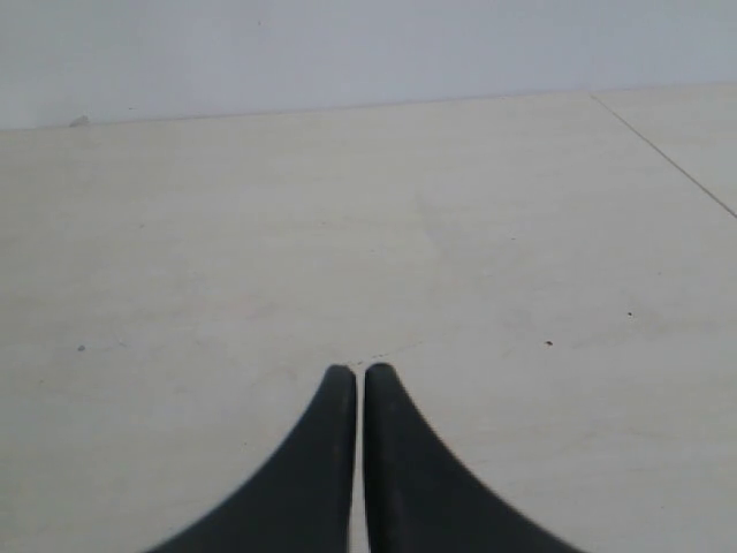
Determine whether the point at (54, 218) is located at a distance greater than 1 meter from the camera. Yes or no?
no
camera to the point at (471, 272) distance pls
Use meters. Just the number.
0.416
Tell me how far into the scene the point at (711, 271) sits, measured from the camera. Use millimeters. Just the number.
413
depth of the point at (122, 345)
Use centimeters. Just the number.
36.3
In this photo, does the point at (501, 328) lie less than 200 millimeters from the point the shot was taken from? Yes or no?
no
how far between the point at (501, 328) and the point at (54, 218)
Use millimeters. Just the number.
378
